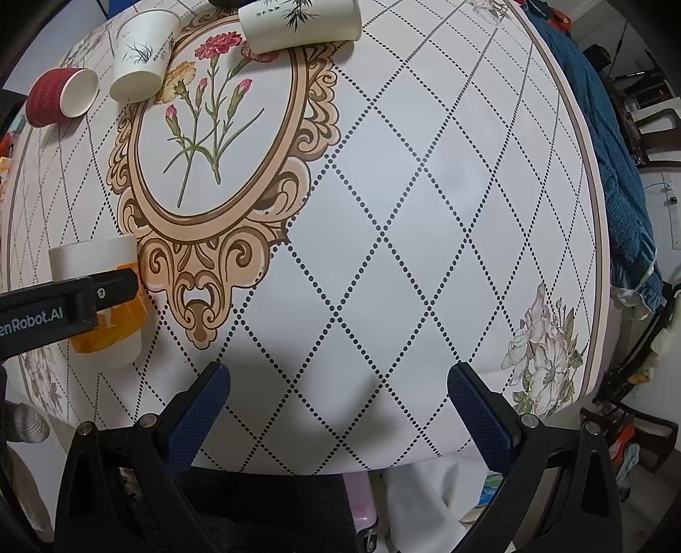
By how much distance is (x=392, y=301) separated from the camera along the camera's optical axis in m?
0.181

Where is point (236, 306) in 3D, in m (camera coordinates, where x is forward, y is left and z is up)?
(0.175, 0.071, -0.012)

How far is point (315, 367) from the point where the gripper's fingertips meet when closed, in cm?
5.9

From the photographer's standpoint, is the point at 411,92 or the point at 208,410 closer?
the point at 208,410

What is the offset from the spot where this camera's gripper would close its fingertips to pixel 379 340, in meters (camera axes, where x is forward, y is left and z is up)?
(0.054, -0.029, 0.000)

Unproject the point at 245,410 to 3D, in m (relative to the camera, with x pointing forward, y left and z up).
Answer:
(0.181, 0.072, -0.095)

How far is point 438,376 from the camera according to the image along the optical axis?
0.189 m

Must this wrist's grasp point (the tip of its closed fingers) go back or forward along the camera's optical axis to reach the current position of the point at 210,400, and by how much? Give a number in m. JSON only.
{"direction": "back", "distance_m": 0.041}

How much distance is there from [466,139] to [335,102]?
0.111 meters

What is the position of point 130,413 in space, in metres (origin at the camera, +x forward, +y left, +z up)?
(0.175, 0.203, -0.122)

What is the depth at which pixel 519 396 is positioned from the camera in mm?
198

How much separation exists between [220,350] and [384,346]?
12.0 centimetres

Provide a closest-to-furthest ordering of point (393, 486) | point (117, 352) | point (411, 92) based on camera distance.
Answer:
1. point (117, 352)
2. point (411, 92)
3. point (393, 486)

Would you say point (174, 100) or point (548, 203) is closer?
point (174, 100)

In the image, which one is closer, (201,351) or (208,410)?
(208,410)

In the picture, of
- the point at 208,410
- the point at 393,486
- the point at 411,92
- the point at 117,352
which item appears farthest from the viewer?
the point at 393,486

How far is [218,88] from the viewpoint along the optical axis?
157 mm

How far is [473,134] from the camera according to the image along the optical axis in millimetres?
174

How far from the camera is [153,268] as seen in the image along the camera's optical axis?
0.550ft

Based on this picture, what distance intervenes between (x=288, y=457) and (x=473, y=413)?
16.7 centimetres

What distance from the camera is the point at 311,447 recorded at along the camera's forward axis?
0.613ft

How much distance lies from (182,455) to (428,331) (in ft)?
0.564

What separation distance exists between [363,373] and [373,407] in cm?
3.1

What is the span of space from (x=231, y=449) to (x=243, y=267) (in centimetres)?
15.6

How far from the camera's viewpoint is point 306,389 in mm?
183

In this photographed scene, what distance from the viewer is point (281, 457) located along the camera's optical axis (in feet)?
0.610

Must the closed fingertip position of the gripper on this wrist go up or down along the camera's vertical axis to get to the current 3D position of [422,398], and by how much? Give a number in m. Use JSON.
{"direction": "down", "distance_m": 0.051}
